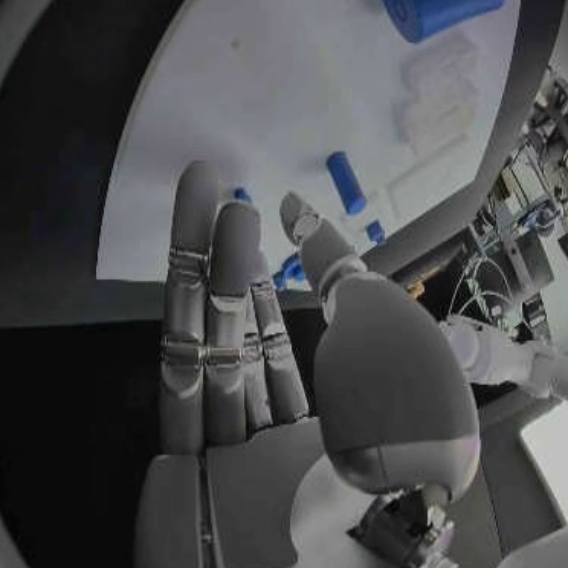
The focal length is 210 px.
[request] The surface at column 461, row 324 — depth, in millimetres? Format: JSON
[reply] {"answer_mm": 290}
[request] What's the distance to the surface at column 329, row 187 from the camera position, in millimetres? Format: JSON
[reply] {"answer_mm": 189}
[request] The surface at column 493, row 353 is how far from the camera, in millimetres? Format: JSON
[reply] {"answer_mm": 245}
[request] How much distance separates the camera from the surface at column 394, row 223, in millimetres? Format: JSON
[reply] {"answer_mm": 312}
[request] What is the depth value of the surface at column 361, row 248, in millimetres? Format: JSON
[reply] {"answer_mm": 354}
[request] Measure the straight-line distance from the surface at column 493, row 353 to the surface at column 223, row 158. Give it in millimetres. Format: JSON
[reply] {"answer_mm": 479}
